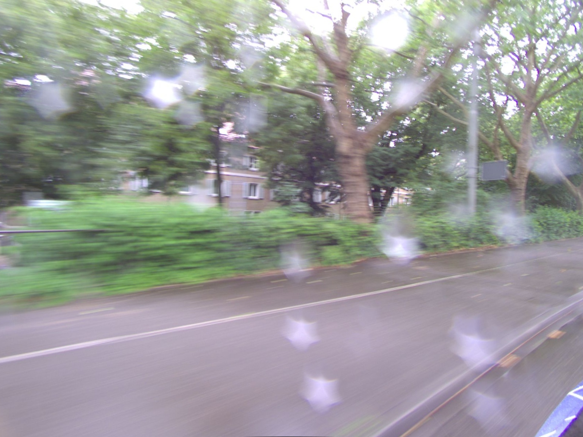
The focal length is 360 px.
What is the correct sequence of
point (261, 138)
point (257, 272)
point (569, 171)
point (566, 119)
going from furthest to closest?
point (566, 119)
point (569, 171)
point (261, 138)
point (257, 272)

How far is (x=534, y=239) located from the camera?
16.6m

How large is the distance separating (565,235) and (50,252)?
23.6m

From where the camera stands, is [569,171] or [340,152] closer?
[340,152]

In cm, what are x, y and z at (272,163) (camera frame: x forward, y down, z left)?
(2557, -375, 131)

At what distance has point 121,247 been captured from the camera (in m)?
6.04

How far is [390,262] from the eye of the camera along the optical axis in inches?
371

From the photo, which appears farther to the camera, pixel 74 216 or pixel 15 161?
pixel 15 161

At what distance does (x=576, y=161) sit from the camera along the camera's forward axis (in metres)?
26.2

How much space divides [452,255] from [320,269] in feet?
18.2

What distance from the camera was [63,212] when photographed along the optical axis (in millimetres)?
6522

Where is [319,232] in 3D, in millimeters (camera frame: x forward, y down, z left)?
(9326, 334, -715)

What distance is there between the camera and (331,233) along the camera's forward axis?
371 inches

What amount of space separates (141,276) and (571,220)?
2297 cm

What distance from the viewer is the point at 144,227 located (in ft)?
20.5

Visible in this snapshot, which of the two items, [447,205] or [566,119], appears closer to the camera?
[447,205]

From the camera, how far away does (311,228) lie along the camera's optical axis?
8631 mm

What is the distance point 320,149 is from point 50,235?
72.3 ft

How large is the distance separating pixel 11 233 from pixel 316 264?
5925 millimetres

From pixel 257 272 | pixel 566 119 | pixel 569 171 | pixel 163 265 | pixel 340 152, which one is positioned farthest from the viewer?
pixel 566 119

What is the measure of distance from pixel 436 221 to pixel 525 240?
632 centimetres

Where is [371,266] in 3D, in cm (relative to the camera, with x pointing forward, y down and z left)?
(913, 115, -203)

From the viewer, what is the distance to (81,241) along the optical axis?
19.3ft
